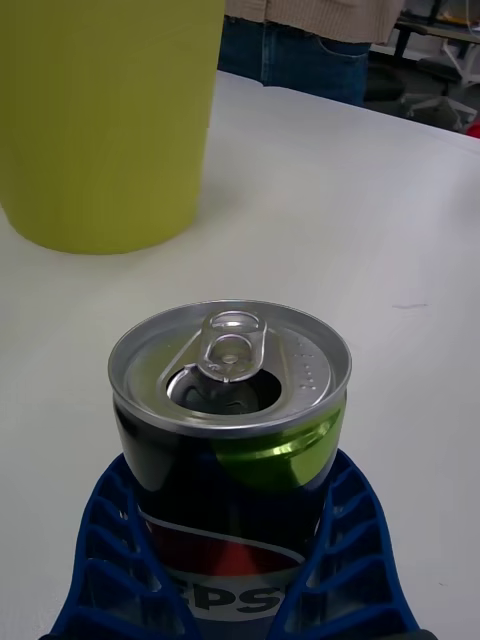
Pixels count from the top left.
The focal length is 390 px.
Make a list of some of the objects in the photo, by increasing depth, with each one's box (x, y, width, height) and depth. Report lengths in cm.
yellow-green bucket: [0, 0, 224, 253], 21.3 cm
black office chair: [402, 58, 75, 73], 308.4 cm

